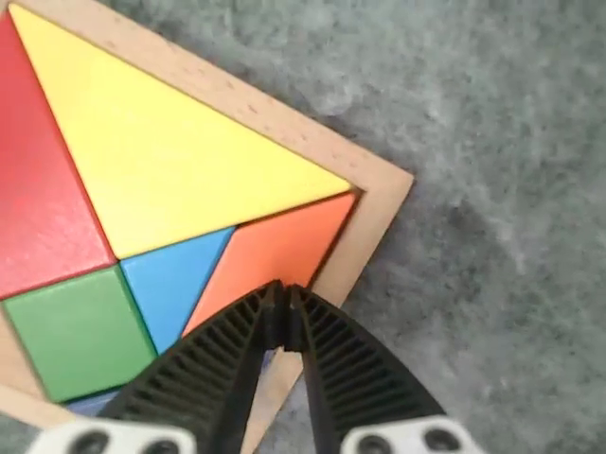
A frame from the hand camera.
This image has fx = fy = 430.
<question>Does the green square near x=76, y=341 come in wider than 0.023m?</question>
<answer>Yes</answer>
<question>left or right: which way does the yellow triangle near x=169, y=160 go to reach the green square near x=76, y=341?</question>
<answer>Left</answer>
<question>If someone slid the green square near x=76, y=341 over to the square wooden tray near x=374, y=221, would it travel up or down in the frame?</question>
<answer>Up</answer>
<question>Taking the square wooden tray near x=374, y=221 as the fixed target, in which direction, right or left, must the yellow triangle near x=169, y=160 travel within the frame?</question>
<answer>Right</answer>
<question>quick one: in the image, would the green square near x=76, y=341 go down or up to get to the yellow triangle near x=169, y=160?</question>
<answer>Up</answer>
